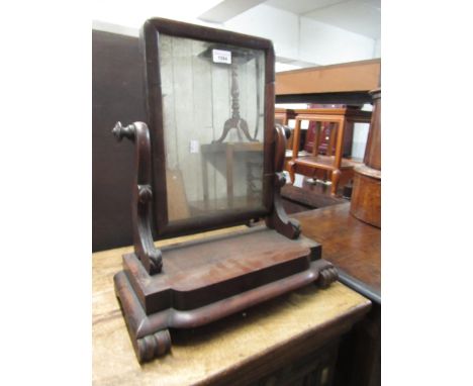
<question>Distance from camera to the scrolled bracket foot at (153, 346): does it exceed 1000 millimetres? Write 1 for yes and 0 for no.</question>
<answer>0</answer>
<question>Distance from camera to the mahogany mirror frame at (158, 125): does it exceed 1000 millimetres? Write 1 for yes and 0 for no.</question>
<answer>0</answer>
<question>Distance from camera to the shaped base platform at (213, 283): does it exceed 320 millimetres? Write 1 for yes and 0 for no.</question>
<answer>1</answer>
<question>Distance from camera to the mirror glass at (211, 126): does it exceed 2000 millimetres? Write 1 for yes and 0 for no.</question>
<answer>0</answer>
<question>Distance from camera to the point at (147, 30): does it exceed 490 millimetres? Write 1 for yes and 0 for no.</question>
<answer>1</answer>
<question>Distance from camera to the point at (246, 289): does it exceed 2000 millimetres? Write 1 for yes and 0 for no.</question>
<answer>0</answer>
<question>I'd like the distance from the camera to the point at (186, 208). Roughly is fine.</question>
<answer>871 millimetres</answer>
